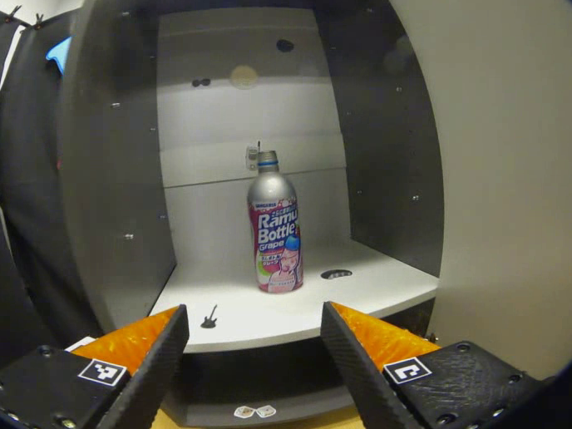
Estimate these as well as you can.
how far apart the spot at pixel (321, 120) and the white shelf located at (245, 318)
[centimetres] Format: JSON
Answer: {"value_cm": 41.8}
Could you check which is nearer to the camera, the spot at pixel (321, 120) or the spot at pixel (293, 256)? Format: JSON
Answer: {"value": "spot at pixel (293, 256)"}
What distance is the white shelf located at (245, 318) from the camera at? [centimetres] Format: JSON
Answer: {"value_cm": 25.6}
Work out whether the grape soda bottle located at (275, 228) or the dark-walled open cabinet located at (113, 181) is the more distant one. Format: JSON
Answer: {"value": "grape soda bottle"}
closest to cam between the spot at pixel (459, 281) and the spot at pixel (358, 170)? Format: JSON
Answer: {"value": "spot at pixel (459, 281)"}
